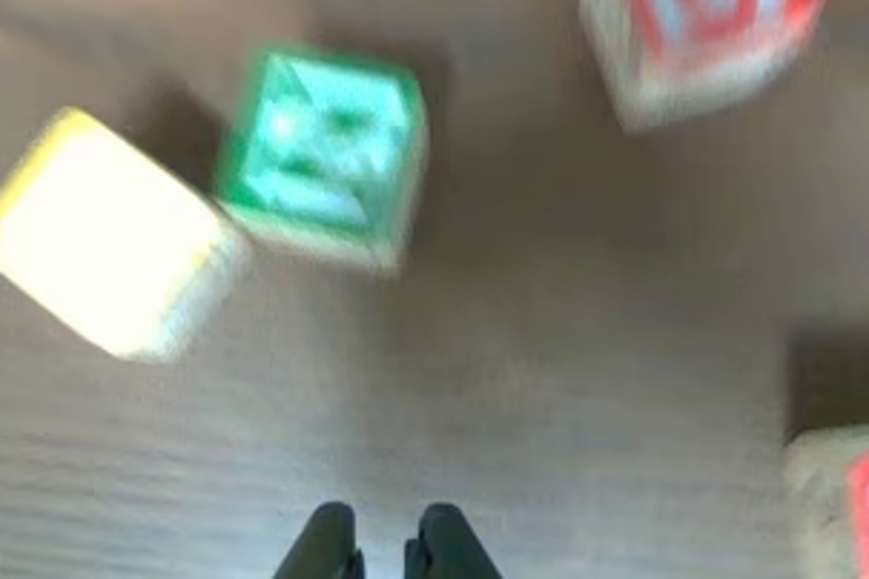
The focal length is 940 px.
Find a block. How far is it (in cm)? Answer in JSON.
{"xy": [98, 230], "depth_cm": 15.8}
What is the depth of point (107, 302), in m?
0.156
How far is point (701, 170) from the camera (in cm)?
18.1
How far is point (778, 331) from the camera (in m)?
0.176
